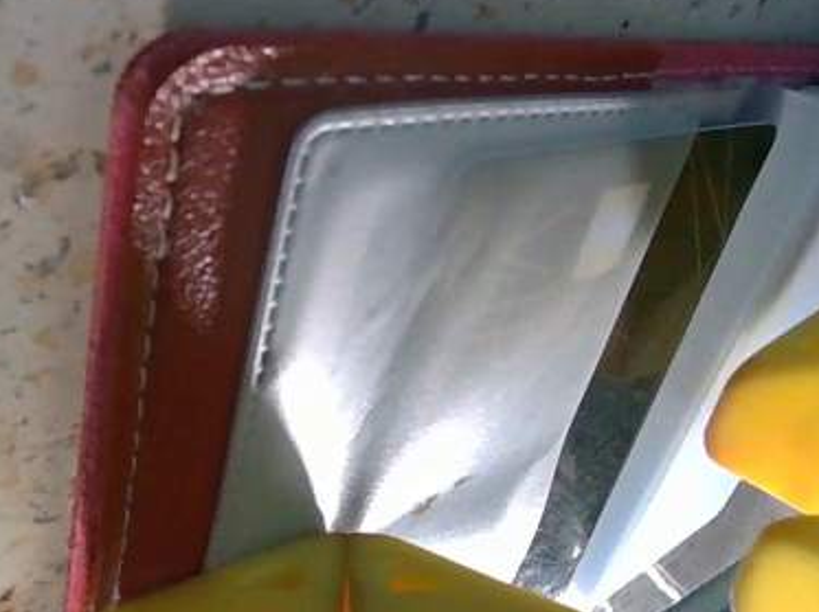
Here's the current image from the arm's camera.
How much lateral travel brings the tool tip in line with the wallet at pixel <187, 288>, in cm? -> 1.2 cm to the left.
